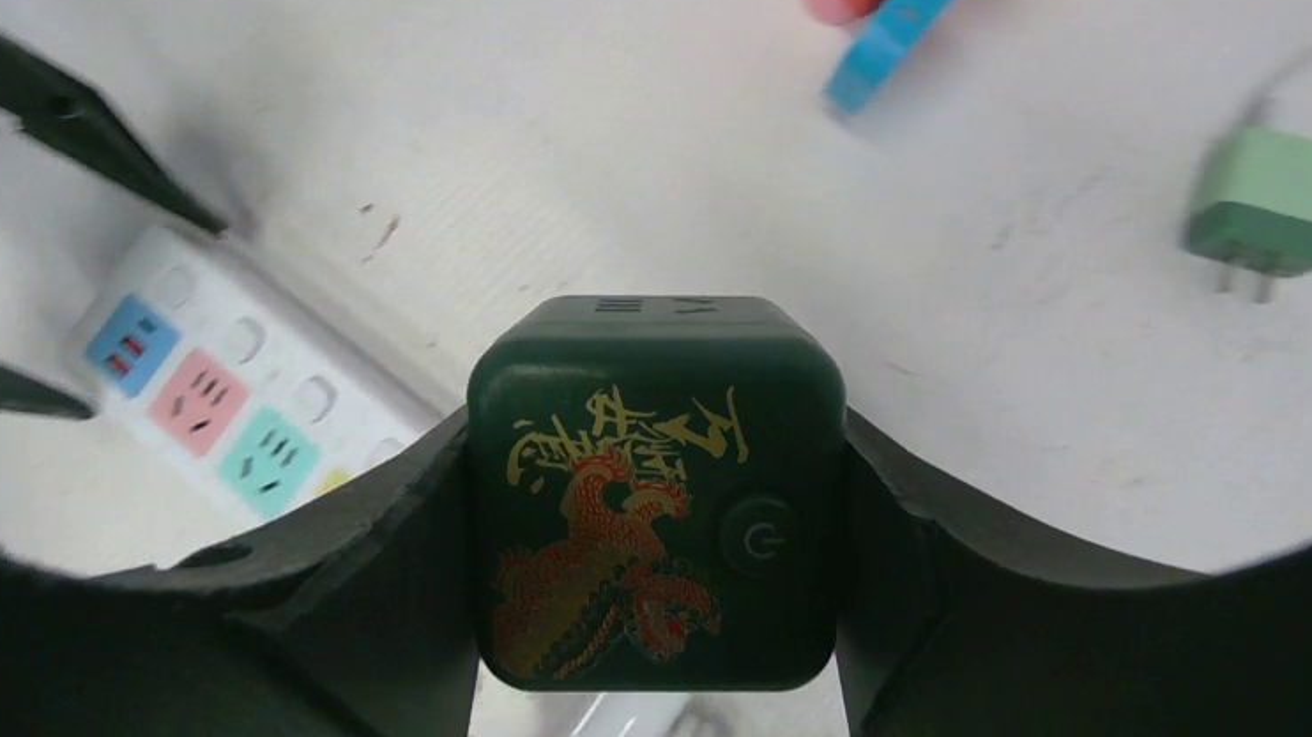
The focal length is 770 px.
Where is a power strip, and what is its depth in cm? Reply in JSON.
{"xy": [216, 366], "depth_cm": 31.7}
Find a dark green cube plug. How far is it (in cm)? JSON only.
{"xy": [658, 462], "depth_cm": 10.9}
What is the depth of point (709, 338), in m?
0.11
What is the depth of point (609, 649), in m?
0.11
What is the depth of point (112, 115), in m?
0.29
